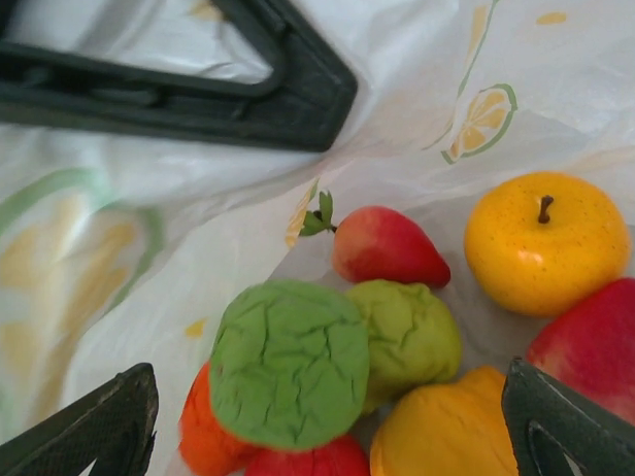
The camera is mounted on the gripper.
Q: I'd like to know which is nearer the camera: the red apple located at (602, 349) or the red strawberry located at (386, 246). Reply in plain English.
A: The red apple is nearer the lens.
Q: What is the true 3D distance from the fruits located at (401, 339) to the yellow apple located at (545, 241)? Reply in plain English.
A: Close to 84 mm.
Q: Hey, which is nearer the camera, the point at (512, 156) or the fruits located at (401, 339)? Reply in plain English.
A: That would be the fruits located at (401, 339).
